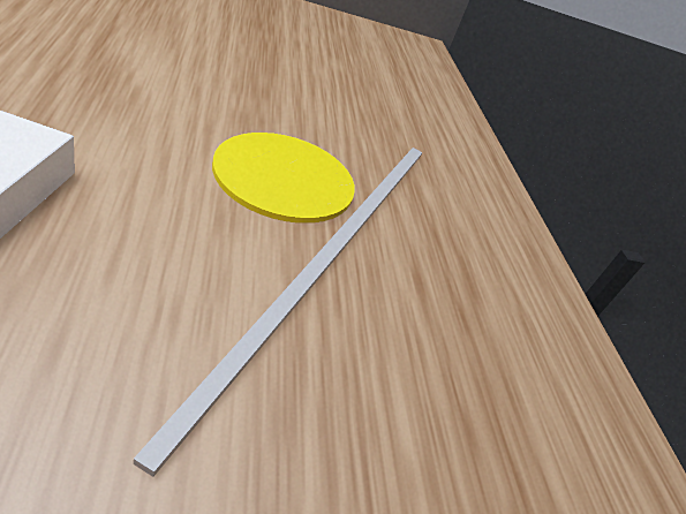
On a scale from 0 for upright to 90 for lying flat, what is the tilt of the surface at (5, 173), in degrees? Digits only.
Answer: 90
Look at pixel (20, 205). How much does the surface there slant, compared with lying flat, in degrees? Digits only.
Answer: 90
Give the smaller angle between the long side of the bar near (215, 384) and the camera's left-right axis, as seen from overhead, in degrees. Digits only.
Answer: 65
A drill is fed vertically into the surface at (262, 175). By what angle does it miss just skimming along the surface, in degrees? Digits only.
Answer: 90
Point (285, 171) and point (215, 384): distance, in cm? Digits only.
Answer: 16
